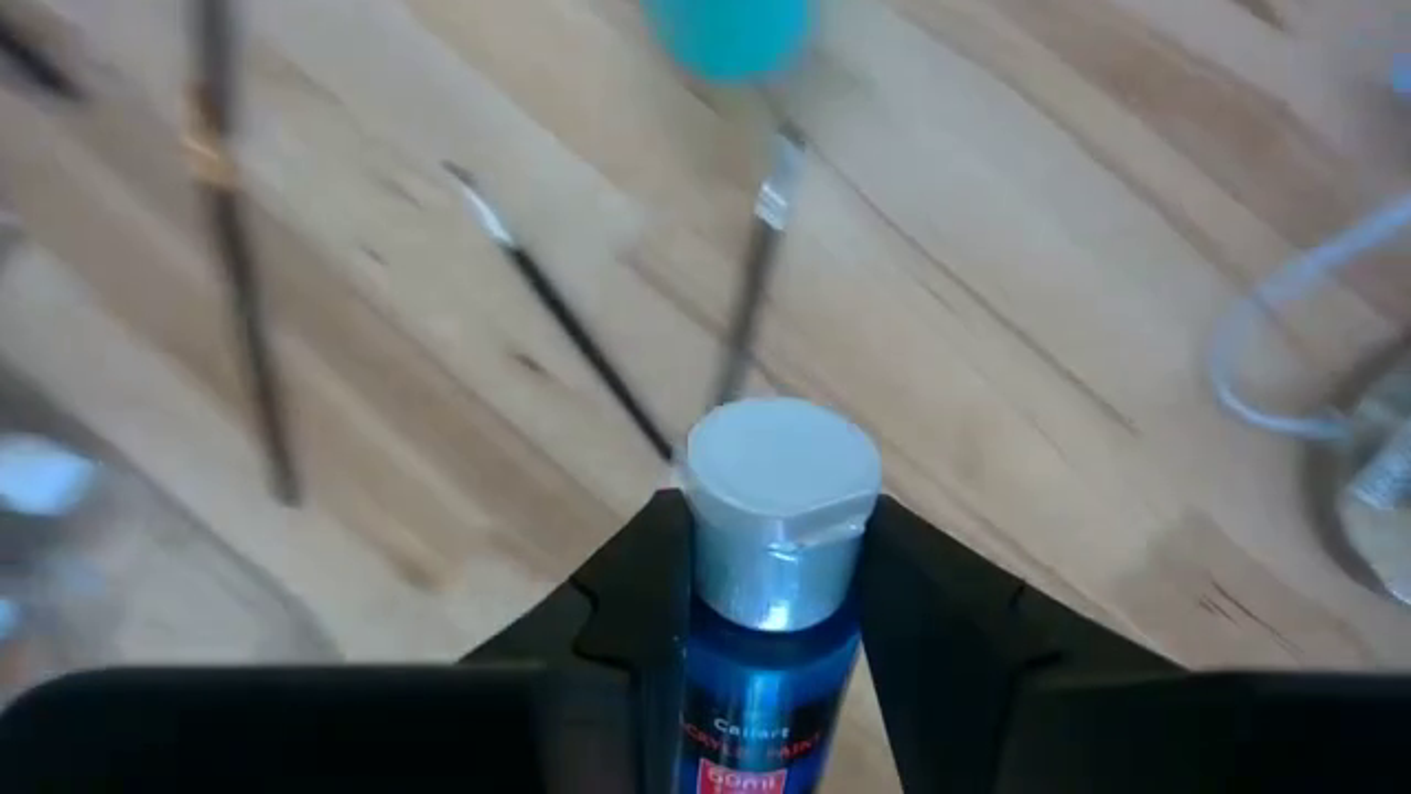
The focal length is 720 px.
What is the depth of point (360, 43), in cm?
27.4
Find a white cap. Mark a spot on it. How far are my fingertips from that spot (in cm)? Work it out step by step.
Where the fingertips would meet: at (775, 521), depth ≈ 10.9 cm
White cap: at (781, 470), depth ≈ 9.6 cm
Forward = object depth - fingertip depth = 9.6 - 10.9 = -1.3 cm
Right of the fingertips ≈ 0.0 cm
Down from the fingertips ≈ -0.9 cm
Total distance = sqrt(forward^2 + right^2 + down^2) = sqrt((-1.3)^2 + 0.0^2 + (-0.9)^2) = 1.6 cm
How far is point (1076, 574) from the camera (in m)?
0.26
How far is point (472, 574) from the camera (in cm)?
28.5
